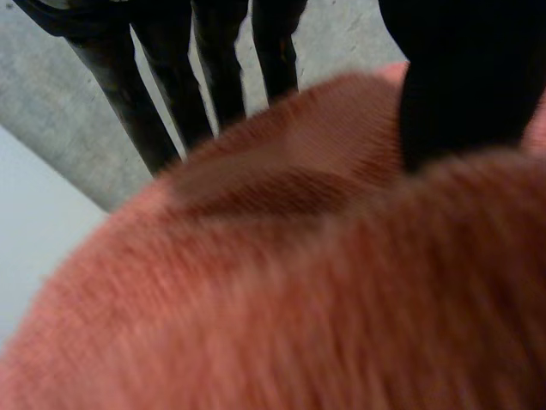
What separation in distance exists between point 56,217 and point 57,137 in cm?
13.3

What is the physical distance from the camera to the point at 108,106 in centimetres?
44.2

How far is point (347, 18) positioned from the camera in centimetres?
44.8

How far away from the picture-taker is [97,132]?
0.444 metres

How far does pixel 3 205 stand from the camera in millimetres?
330

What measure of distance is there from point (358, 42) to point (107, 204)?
1.324ft

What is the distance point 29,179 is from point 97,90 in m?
0.139

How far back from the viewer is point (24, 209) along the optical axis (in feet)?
1.132

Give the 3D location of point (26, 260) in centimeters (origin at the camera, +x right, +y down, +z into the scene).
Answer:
(-22.2, 5.0, 30.1)

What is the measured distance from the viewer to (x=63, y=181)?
42.7cm

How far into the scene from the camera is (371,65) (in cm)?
45.8

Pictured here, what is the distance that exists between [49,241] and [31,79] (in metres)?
0.236

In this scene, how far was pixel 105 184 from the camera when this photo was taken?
45.3 cm

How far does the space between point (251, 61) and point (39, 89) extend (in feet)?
0.898

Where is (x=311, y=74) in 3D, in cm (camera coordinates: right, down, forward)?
(5.1, -17.6, 45.4)

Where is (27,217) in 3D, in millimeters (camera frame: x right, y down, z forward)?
(-247, 13, 338)

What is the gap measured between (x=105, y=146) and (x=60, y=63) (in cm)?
11.5

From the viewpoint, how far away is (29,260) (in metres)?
0.303
